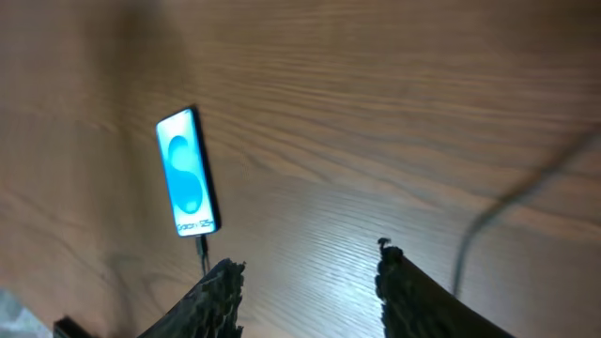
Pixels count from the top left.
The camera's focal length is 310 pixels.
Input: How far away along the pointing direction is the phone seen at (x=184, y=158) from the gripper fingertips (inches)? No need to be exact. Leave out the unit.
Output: 11
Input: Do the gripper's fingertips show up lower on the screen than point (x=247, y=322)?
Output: no
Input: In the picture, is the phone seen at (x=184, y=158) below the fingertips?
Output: no
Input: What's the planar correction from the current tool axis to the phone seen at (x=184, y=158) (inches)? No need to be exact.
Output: left 6, then down 3
